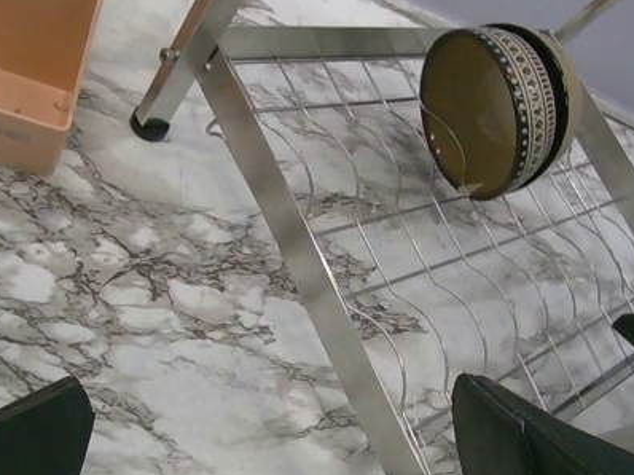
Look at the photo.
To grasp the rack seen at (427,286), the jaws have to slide right.
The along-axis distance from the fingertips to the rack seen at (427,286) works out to 22.4 cm.
